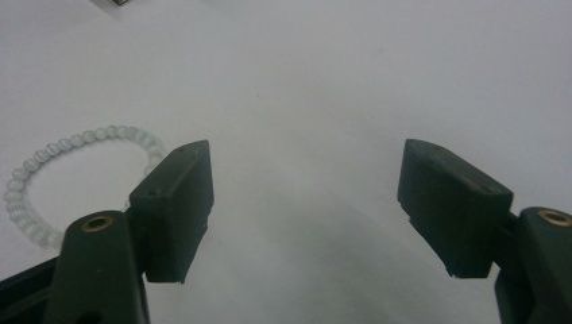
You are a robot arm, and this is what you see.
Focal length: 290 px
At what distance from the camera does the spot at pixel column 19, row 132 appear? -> approx. 0.152 m
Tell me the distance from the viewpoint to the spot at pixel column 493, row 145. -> approx. 0.152 m
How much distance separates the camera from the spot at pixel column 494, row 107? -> approx. 0.163 m
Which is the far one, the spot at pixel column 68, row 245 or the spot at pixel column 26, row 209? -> the spot at pixel column 26, row 209
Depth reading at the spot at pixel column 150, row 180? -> approx. 0.075 m
